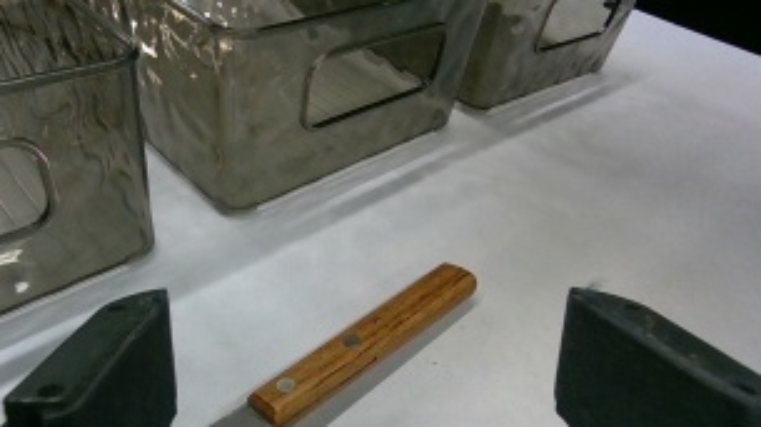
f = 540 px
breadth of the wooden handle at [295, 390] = 0.013 m
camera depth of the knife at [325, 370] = 0.160 m
